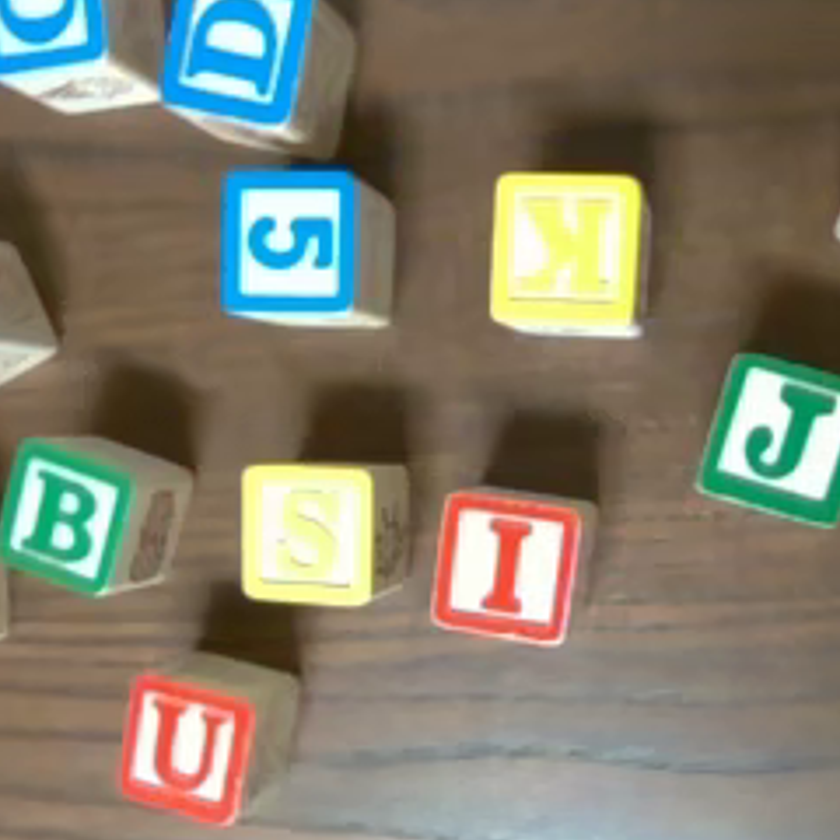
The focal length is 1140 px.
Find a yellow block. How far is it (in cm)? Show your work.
Position in the image: (565, 218)
Opposite edges: (565, 332), (572, 175)
Apparent size = √((572 − 565)² + (332 − 175)²) = 157 px
Actual size ≈ 3.2 cm
Depth = focal length × actual size / apparent size = 1140 × 3.2 / 157 = 23.2 cm
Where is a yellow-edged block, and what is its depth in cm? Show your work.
Position in the image: (327, 509)
Opposite edges: (327, 467), (327, 603)
Apparent size = 603 − 467 = 136 px
Actual size ≈ 3.0 cm
Depth = focal length × actual size / apparent size = 1140 × 3.0 / 136 = 25.1 cm
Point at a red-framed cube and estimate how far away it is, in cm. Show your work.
Position in the image: (512, 537)
Opposite edges: (500, 639), (522, 494)
Apparent size = √((522 − 500)² + (639 − 494)²) = 147 px
Actual size ≈ 3.2 cm
Depth = focal length × actual size / apparent size = 1140 × 3.2 / 147 = 24.8 cm
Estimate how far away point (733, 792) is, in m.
0.274
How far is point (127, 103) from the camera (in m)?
0.275
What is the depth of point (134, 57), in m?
0.257
